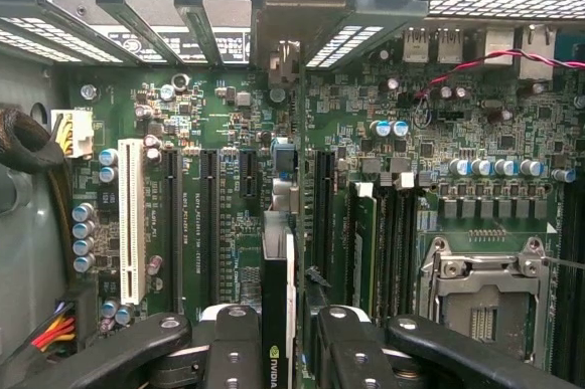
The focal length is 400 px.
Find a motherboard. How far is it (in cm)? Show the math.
Position in the image: (420, 201)
Edge pixels: (75, 236), (562, 196)
Size in the image = √((562 - 75)² + (236 - 196)²) = 489 px
True size ≈ 27.1 cm
Distance from the camera = focal length · true size / size in the image = 400 · 27.1 / 489 = 22.2 cm
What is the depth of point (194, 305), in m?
0.219
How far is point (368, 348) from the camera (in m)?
0.088
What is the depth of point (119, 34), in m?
0.172
